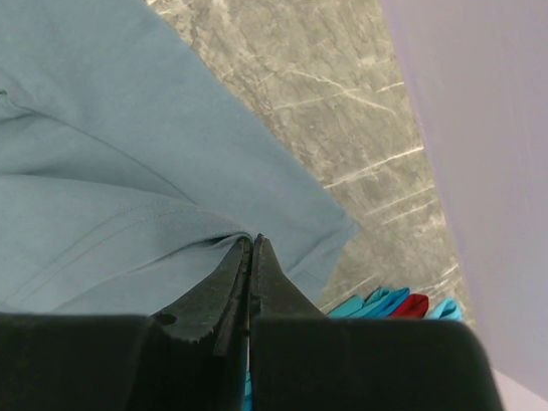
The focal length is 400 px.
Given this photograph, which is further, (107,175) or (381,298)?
(381,298)

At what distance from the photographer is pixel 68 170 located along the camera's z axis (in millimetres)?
237

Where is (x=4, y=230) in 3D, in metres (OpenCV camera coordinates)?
(-0.159, 0.015, 0.229)

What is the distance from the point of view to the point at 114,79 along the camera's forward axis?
23.6 cm

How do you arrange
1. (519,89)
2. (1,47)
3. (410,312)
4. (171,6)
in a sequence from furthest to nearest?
(410,312)
(519,89)
(171,6)
(1,47)

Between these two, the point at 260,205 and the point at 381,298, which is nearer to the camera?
the point at 260,205

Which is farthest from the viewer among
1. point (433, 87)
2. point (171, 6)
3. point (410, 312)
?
point (410, 312)

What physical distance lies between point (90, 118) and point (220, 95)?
3.41 inches

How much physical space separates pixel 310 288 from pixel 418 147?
0.17 meters

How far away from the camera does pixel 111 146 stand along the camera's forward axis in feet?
0.80

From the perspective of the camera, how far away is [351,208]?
0.36 m

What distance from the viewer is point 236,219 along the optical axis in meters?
0.30

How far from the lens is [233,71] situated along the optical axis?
10.81 inches

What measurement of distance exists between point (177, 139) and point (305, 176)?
10.8 cm

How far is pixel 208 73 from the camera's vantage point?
266mm

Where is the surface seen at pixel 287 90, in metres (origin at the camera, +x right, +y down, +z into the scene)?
(0.010, -0.087, 0.298)

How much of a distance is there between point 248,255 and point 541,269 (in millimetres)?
350

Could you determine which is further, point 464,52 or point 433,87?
point 433,87

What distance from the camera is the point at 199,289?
0.09 metres

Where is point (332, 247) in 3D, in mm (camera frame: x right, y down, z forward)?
(49, 35, 334)

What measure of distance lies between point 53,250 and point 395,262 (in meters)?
0.31

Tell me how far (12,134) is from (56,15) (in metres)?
0.07

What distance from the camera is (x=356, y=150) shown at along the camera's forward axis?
0.34 m
